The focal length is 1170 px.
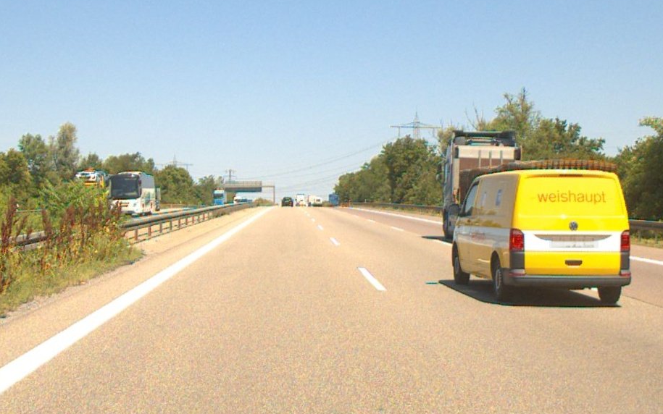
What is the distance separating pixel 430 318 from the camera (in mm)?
14747

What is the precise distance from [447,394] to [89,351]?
153 inches

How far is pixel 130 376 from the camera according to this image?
9.75 metres

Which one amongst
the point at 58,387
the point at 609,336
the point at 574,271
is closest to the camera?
the point at 58,387

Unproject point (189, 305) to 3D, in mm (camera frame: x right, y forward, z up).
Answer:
(-1941, 15970, -1281)

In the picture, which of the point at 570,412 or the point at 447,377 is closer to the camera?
the point at 570,412

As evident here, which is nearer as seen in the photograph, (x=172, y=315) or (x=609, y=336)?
(x=609, y=336)

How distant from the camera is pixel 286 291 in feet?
60.5

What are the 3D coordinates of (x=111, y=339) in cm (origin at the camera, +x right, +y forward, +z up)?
(-232, 1226, -133)

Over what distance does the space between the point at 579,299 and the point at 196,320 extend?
261 inches

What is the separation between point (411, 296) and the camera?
1802 centimetres

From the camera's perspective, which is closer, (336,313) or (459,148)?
(336,313)

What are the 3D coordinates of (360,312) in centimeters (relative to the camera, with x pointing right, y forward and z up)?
(38, 1541, -132)

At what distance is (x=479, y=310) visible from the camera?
631 inches

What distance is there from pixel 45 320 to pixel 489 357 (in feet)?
18.5

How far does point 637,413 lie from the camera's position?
8533 mm

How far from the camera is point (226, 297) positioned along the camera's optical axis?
17.3 m

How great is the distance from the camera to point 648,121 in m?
50.1

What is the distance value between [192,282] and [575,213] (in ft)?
22.8

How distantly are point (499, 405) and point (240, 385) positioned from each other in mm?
2144

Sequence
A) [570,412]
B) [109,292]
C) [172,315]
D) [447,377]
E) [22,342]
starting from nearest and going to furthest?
[570,412]
[447,377]
[22,342]
[172,315]
[109,292]

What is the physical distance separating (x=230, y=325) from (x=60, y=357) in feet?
10.3

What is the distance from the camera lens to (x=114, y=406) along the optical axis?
27.5 feet
